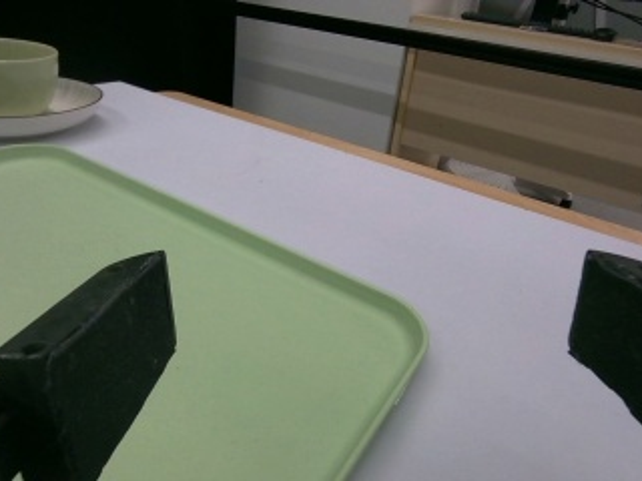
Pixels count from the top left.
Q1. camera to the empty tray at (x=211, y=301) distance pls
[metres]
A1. 0.247 m

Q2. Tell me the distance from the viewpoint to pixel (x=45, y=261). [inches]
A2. 10.4 in

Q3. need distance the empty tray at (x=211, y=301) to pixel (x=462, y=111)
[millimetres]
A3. 1267 mm

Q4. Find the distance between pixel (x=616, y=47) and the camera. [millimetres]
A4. 1029 mm

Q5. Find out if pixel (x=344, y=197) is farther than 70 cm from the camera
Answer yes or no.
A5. no

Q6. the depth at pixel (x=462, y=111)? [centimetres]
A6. 132.8 cm

